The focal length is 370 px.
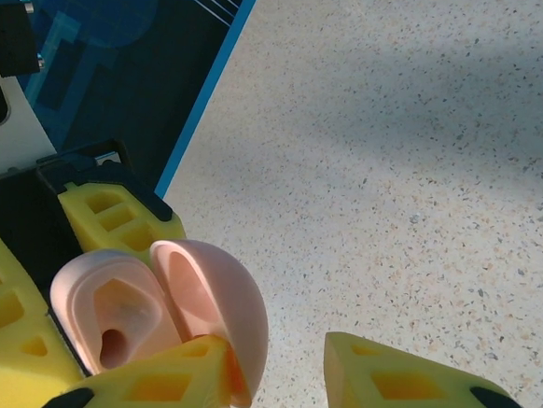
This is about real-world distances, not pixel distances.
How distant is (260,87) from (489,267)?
38.9cm

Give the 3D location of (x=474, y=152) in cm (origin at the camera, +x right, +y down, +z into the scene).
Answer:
(14.9, -3.8, 26.7)

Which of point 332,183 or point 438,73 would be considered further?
point 332,183

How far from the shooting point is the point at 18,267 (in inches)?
3.82

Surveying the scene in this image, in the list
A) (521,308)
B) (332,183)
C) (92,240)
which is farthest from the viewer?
(332,183)

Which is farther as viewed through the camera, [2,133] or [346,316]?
[346,316]

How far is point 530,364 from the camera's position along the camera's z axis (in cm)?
20.3

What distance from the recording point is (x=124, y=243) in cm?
11.0

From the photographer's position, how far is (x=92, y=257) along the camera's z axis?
86 mm

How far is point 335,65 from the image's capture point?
416mm

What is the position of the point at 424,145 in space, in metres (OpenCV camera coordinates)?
(0.126, -0.048, 0.299)

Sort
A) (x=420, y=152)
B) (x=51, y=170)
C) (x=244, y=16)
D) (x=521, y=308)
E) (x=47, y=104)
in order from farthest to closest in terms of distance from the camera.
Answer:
(x=244, y=16) > (x=47, y=104) > (x=420, y=152) > (x=521, y=308) > (x=51, y=170)

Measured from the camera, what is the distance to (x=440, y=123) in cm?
29.5

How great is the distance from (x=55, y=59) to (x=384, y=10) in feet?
1.616

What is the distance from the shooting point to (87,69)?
0.597m

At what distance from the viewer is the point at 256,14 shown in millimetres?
611

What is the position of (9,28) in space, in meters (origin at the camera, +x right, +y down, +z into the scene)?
(-0.084, -0.056, 0.118)

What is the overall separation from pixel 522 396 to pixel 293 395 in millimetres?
176

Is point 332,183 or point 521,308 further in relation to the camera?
point 332,183

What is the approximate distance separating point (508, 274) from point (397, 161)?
127 mm

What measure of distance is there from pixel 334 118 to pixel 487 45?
0.149 meters

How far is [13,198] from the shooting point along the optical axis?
12.7cm

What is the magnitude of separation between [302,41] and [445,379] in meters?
0.484
